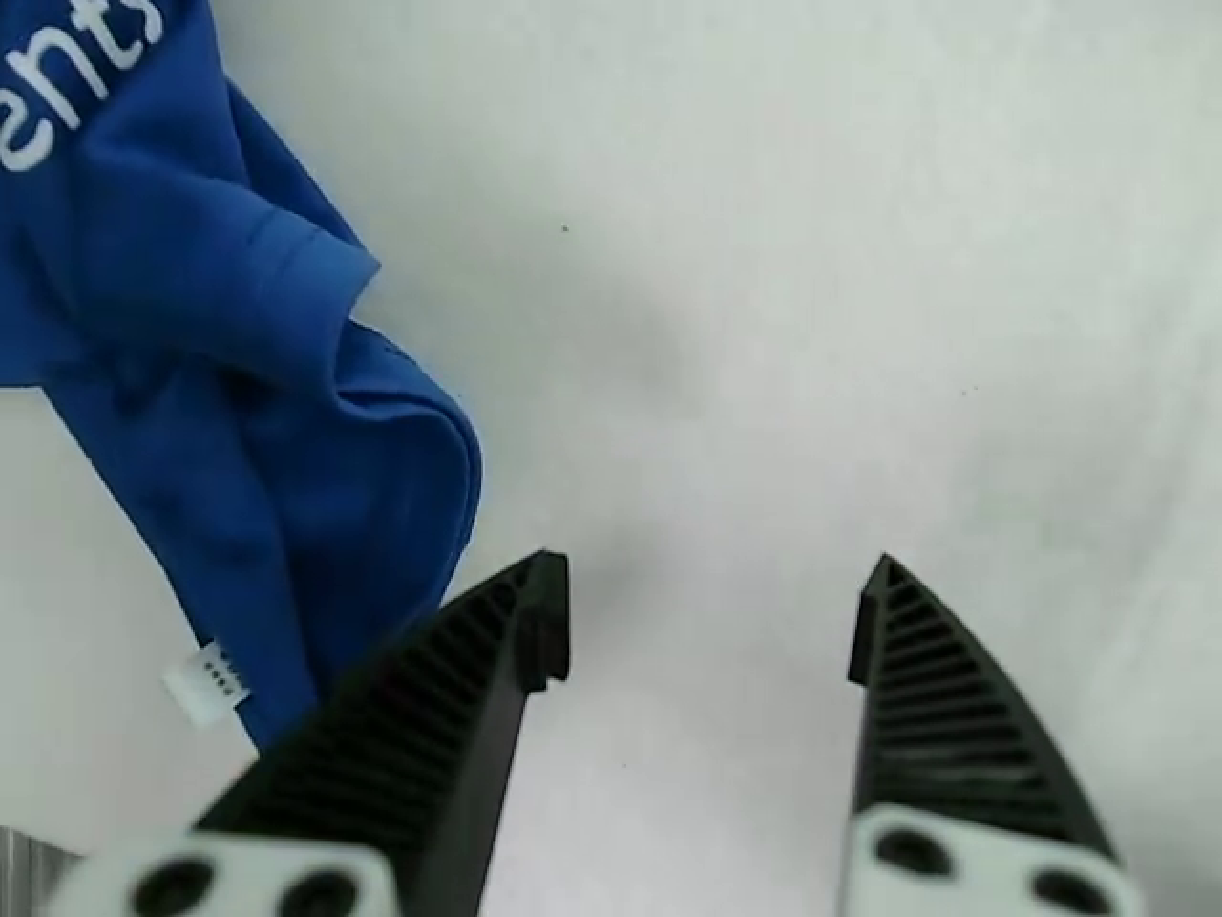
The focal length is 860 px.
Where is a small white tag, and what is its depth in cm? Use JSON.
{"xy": [207, 679], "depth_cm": 17.1}
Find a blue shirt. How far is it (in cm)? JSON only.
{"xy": [230, 344], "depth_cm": 13.7}
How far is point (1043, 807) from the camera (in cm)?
8.1
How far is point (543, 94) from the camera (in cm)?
15.9
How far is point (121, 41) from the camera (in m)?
0.148
